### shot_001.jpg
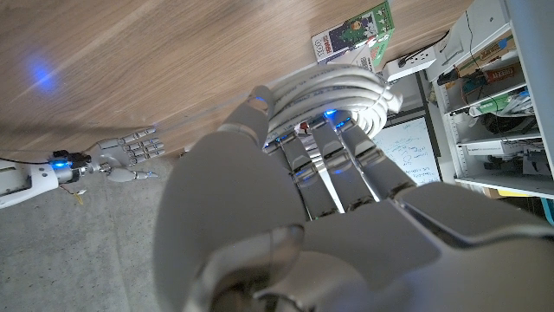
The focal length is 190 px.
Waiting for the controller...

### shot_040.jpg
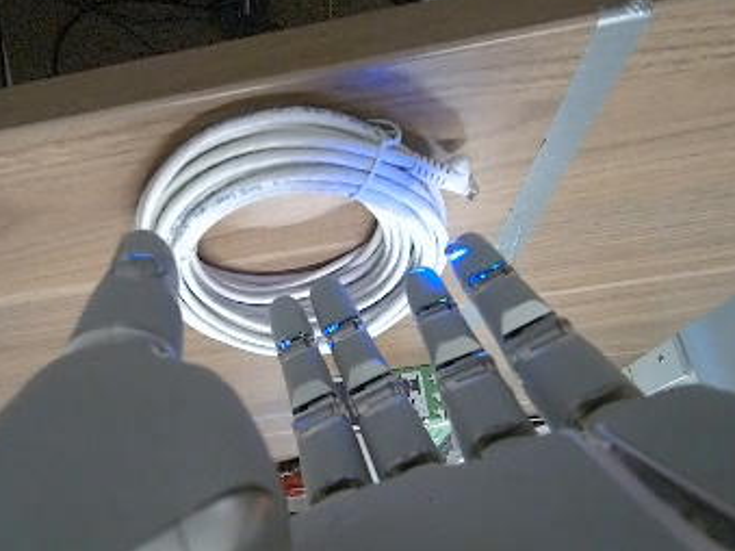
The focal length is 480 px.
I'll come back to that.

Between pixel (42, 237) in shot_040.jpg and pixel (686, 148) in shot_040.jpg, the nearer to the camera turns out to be pixel (42, 237) in shot_040.jpg.
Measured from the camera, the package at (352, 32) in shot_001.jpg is 0.40 metres away.
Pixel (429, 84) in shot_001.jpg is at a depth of 2.02 metres.
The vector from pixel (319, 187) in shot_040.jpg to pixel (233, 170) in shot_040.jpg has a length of 0.04 metres.
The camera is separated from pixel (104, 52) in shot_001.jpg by 0.32 metres.
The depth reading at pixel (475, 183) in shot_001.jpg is 1.72 metres.
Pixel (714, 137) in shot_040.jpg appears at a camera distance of 0.27 metres.
